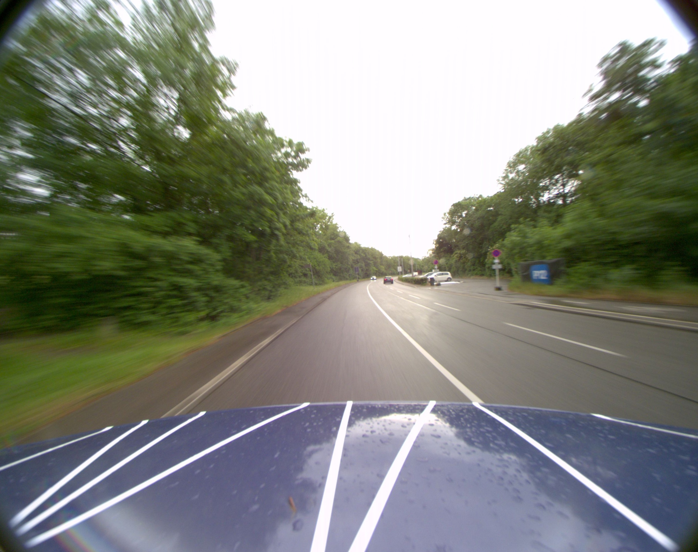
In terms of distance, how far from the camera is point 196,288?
777 centimetres

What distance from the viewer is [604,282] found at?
1129 cm

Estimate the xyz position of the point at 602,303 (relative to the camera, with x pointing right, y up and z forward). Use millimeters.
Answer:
(10713, -1038, 10416)

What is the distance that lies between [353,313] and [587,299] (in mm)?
10724

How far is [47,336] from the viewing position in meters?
6.32

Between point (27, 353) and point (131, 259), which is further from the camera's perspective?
point (131, 259)

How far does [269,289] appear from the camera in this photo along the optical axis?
47.0ft

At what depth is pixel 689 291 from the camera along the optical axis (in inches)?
312

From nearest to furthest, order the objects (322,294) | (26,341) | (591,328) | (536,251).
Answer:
(26,341)
(591,328)
(536,251)
(322,294)

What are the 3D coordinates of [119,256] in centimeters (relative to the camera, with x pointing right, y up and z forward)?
(-620, 60, 657)

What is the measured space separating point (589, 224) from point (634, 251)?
2222 mm

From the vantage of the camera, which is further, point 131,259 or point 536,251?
point 536,251

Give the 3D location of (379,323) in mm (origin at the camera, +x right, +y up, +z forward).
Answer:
(1032, -1602, 8733)

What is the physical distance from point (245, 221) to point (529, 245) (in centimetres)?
1976

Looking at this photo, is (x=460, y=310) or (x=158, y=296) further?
(x=460, y=310)

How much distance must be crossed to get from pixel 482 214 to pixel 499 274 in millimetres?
14087

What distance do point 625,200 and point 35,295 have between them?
20.4 metres

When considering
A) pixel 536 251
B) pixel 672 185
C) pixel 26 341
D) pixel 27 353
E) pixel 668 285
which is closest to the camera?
pixel 27 353

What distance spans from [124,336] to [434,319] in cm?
963

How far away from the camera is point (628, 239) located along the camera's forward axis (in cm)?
1015

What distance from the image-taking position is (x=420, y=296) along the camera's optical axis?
735 inches

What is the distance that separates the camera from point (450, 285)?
30.4 m

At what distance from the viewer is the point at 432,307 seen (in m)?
12.4
